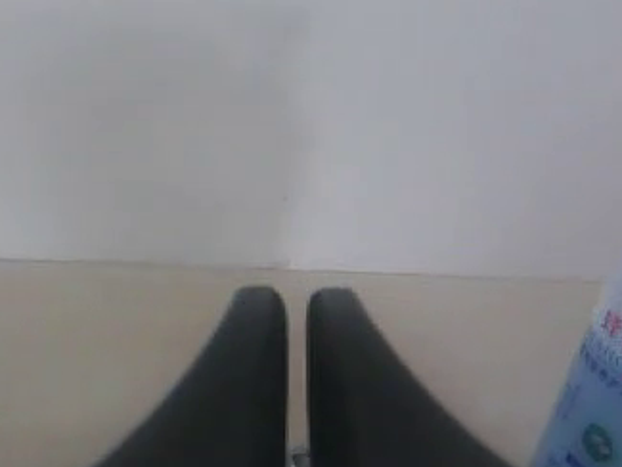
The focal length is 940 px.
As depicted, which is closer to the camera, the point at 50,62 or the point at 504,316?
the point at 50,62

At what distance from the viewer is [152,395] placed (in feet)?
2.004

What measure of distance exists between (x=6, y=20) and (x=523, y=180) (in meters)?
0.469

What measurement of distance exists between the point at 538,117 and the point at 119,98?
36.7 centimetres

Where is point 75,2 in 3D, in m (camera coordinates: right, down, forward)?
(-0.161, -0.157, 0.630)

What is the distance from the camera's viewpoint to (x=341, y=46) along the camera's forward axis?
716mm

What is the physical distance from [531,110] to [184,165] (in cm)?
30.6

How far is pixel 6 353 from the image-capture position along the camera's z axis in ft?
2.016

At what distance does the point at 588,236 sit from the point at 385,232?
22.1 centimetres

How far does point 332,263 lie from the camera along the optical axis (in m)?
0.830

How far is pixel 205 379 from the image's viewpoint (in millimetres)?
101

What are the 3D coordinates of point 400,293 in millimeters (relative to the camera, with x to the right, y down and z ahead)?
(78, 52, 829)

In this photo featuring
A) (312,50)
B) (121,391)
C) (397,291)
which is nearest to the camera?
(121,391)

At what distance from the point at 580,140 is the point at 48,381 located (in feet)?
1.671

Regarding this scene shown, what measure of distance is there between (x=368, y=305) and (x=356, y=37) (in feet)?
0.741

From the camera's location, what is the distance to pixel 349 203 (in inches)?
31.49

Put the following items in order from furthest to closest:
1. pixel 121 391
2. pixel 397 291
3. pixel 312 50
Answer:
pixel 397 291 > pixel 312 50 > pixel 121 391

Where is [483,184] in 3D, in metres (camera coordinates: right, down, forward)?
(0.153, -0.044, 0.839)

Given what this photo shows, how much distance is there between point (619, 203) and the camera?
0.910 metres

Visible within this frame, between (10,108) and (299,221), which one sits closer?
(10,108)

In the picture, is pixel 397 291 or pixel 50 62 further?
pixel 397 291

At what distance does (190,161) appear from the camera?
2.384 feet

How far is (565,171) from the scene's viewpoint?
863mm
